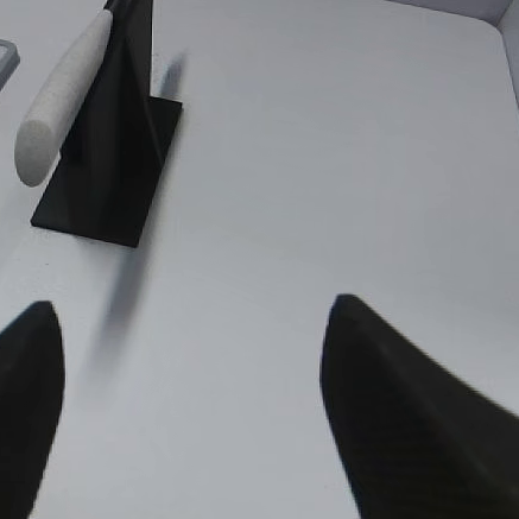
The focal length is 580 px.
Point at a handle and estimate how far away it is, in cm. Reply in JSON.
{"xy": [64, 95], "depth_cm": 29.0}
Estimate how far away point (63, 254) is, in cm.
40.3
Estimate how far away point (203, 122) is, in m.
0.496
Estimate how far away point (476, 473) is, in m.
0.067
